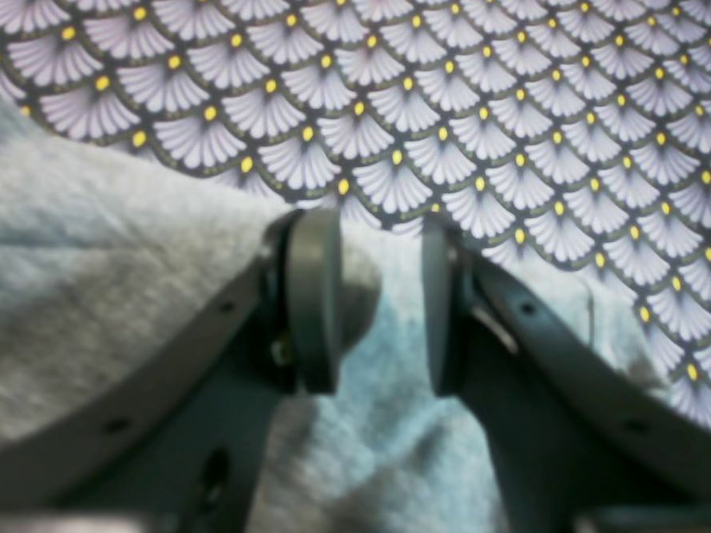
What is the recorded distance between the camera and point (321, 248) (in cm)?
8.9

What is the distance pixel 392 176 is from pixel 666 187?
0.453ft

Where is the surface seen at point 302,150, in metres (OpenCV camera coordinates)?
(-0.021, -0.046, 0.177)

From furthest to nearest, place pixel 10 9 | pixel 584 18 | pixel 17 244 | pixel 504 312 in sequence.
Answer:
pixel 584 18, pixel 10 9, pixel 17 244, pixel 504 312

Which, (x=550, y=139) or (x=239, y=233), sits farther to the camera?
(x=550, y=139)

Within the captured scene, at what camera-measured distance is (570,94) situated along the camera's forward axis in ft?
0.71

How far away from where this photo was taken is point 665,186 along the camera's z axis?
20.5 cm

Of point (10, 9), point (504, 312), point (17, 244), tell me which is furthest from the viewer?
point (10, 9)

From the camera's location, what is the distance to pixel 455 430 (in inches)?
5.31

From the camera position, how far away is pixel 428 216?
17.8 centimetres

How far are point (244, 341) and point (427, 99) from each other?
6.09 inches

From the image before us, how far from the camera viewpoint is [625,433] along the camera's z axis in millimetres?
53

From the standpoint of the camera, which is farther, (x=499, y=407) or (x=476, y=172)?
(x=476, y=172)

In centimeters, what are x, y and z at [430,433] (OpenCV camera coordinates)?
(2.3, 5.1, 13.3)

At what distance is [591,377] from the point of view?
0.06m

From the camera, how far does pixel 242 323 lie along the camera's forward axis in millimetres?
82

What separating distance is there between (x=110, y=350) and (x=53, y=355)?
1.5cm

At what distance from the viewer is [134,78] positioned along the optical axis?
0.17 meters

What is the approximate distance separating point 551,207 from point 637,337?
0.214 ft

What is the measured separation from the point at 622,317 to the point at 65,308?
0.609 ft

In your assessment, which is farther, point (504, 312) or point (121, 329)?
point (121, 329)

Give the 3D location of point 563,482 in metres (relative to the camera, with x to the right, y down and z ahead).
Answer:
(0.031, 0.032, 0.062)

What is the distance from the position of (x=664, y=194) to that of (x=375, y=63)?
15.1cm
